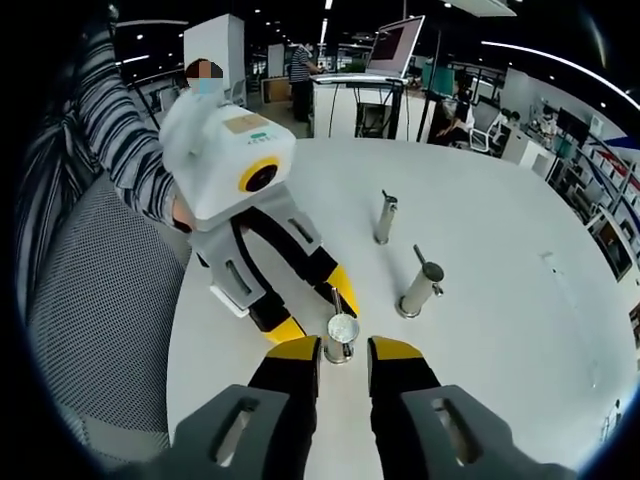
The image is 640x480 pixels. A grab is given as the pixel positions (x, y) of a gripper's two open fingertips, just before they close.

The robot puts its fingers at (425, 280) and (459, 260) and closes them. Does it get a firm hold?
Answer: No

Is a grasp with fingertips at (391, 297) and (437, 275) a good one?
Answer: Yes

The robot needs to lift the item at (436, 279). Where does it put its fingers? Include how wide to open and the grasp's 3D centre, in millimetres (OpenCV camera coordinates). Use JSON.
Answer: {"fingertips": [[393, 279], [444, 298]], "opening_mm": 51, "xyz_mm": [76, 39, 173]}

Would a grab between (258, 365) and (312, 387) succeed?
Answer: No

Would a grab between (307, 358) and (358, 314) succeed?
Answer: Yes

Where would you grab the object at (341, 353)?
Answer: [[312, 337], [368, 349]]

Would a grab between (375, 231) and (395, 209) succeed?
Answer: Yes

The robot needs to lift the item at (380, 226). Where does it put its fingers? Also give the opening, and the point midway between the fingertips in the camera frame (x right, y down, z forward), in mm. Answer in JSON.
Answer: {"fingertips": [[370, 216], [399, 218]], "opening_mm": 35, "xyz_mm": [60, -32, 239]}

